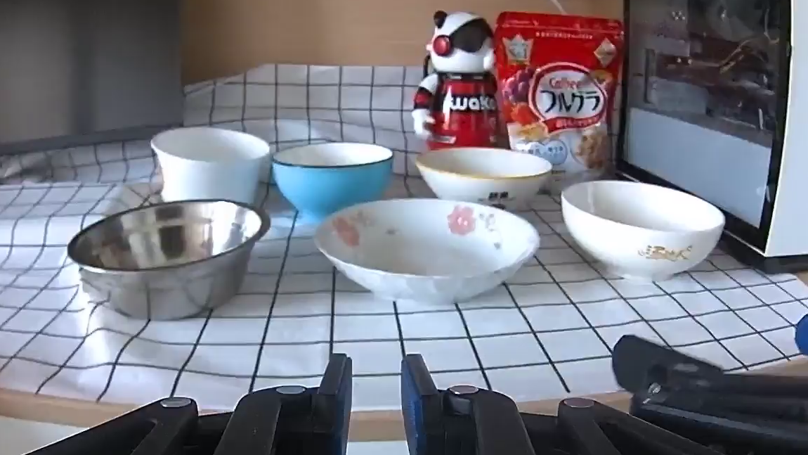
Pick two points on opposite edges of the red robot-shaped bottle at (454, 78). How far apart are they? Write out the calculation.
Real span: about 9.7 cm
Opposite edges: (422, 80), (495, 77)
Apparent span = sqrt((495 - 422)^2 + (80 - 77)^2) = 73 px
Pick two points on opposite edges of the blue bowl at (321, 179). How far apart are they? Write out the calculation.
Real span: about 12.6 cm
Opposite edges: (279, 188), (392, 168)
Apparent span = sqrt((392 - 279)^2 + (188 - 168)^2) = 115 px
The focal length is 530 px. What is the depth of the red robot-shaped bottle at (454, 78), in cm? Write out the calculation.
Distance from the camera = focal length * real span / apparent span = 530 * 9.7 / 73 = 70.4 cm
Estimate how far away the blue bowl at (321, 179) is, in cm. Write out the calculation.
Distance from the camera = focal length * real span / apparent span = 530 * 12.6 / 115 = 58.1 cm
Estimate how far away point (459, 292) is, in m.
0.39
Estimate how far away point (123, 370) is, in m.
0.32
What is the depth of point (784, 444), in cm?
8.4
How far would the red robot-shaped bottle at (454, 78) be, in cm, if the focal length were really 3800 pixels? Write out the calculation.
Distance from the camera = focal length * real span / apparent span = 3800 * 9.7 / 73 = 504.9 cm
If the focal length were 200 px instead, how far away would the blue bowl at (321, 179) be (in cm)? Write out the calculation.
Distance from the camera = focal length * real span / apparent span = 200 * 12.6 / 115 = 21.9 cm
